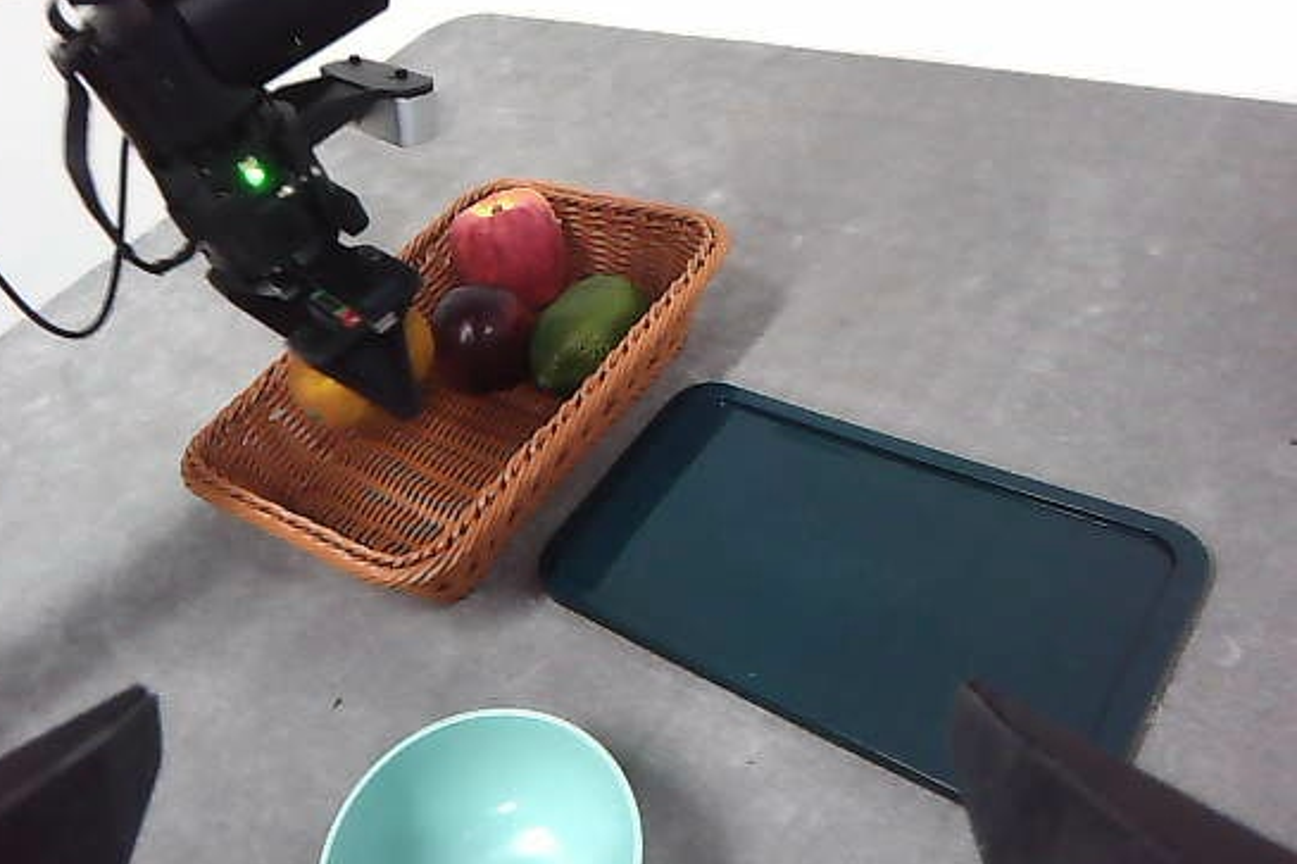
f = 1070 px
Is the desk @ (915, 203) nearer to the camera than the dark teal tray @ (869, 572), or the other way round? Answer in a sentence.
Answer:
Between the dark teal tray @ (869, 572) and the desk @ (915, 203), the one closer to the camera is the dark teal tray.
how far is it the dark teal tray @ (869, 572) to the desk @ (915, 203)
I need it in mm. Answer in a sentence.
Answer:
The desk @ (915, 203) lies at a distance from the dark teal tray @ (869, 572) of about 297 mm.
